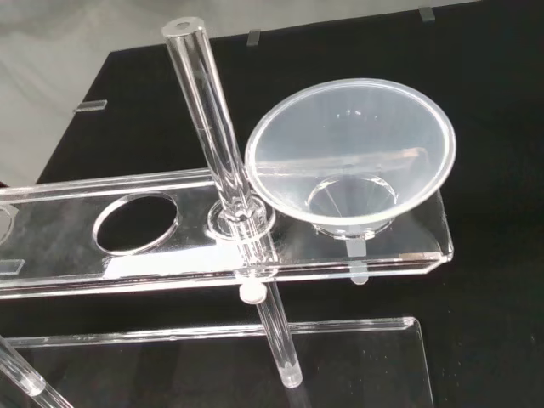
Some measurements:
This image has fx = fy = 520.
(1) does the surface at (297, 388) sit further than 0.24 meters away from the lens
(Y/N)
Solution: Y
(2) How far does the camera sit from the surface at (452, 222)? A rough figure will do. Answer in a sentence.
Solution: It's about 0.48 meters away.
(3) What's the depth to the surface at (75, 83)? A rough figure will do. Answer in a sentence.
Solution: The surface at (75, 83) sits about 1.24 meters away.
